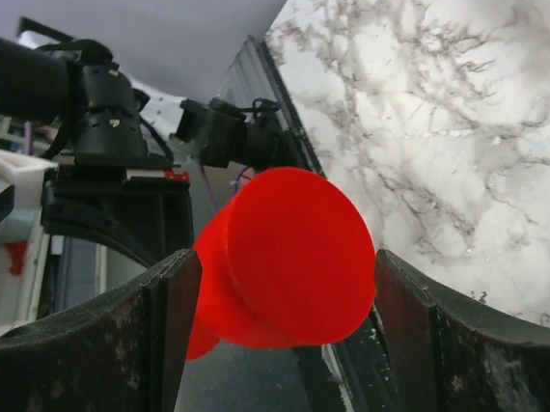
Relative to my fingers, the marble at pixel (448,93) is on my right.
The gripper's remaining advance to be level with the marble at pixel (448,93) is twenty-four centimetres.
